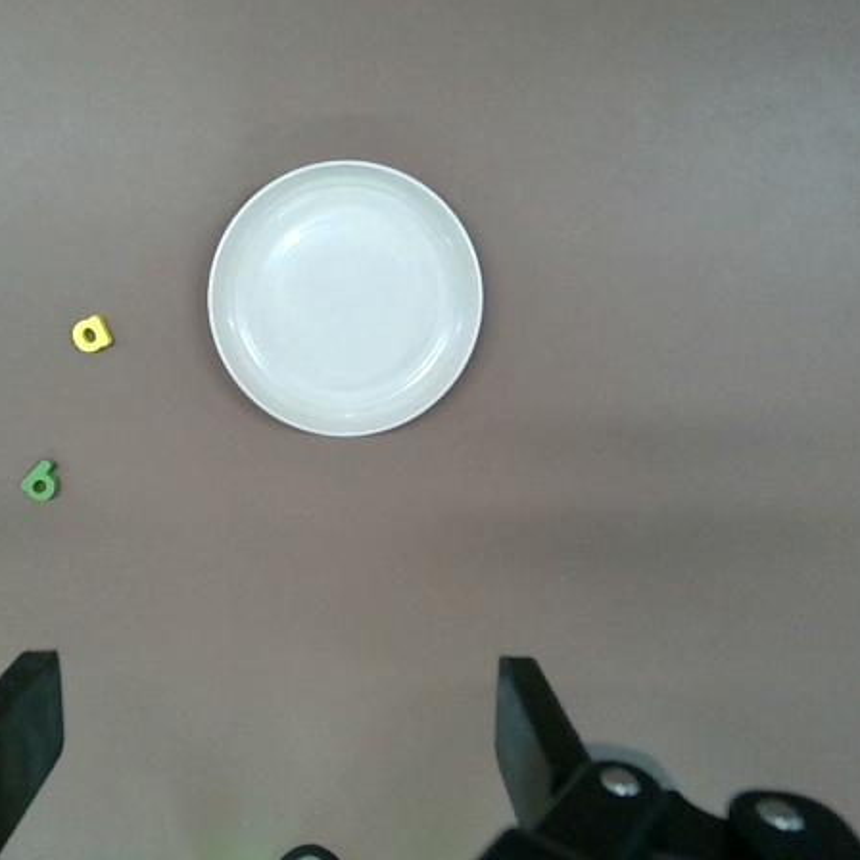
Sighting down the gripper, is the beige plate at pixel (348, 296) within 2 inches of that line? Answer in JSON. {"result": false}
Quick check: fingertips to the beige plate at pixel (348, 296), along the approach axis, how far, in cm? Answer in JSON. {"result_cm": 40.6}
